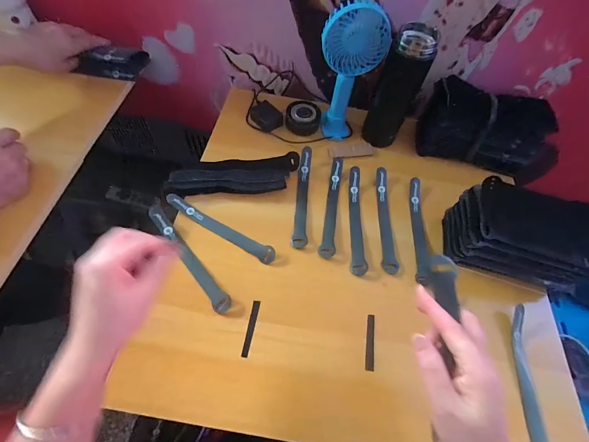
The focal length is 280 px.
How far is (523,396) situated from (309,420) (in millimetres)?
287

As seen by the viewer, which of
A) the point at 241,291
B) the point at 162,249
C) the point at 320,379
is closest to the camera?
the point at 162,249

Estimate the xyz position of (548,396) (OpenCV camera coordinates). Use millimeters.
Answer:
(376, 260, 415)

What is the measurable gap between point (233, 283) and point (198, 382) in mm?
132

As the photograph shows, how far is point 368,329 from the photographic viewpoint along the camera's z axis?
0.396 m

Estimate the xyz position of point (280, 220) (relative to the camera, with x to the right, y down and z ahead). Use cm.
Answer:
(-2.3, -0.1, 47.6)

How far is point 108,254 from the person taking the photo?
0.845 feet

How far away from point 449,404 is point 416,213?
0.335 metres

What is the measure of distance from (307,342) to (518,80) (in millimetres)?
677

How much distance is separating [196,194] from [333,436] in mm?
404

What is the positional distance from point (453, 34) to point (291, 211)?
0.452 m

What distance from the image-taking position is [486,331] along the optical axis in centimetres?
43.8

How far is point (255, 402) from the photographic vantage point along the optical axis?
34.6 cm

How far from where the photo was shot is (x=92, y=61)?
1.913ft

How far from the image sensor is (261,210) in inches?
19.24

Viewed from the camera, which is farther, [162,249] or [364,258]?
[364,258]

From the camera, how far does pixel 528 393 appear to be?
373 mm

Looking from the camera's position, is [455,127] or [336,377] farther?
[455,127]

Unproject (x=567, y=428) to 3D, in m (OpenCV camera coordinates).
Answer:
(0.381, 0.290, 0.392)

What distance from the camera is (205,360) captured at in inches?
13.92

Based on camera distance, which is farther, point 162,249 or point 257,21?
point 257,21

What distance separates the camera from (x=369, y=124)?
573 mm

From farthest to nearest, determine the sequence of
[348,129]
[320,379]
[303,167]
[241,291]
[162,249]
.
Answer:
[348,129] > [303,167] > [241,291] > [320,379] > [162,249]
